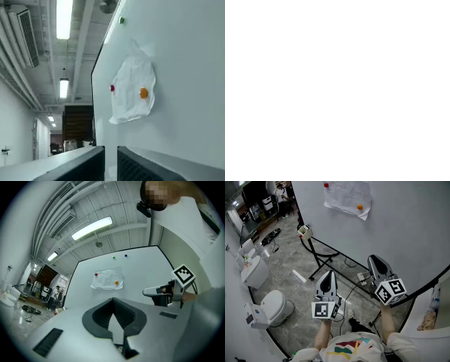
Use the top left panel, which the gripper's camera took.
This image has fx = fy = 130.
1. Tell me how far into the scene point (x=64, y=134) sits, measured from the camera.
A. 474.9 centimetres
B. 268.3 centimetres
A. 474.9 centimetres
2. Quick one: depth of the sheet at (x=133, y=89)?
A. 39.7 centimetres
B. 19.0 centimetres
A. 39.7 centimetres
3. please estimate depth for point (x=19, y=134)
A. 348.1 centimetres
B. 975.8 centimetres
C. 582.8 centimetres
A. 348.1 centimetres
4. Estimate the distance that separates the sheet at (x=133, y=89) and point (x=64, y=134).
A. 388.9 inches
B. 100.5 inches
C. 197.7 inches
C. 197.7 inches
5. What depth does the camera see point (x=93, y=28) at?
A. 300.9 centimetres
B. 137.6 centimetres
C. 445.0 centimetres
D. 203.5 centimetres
D. 203.5 centimetres
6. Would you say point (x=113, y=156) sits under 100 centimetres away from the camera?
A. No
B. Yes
B. Yes
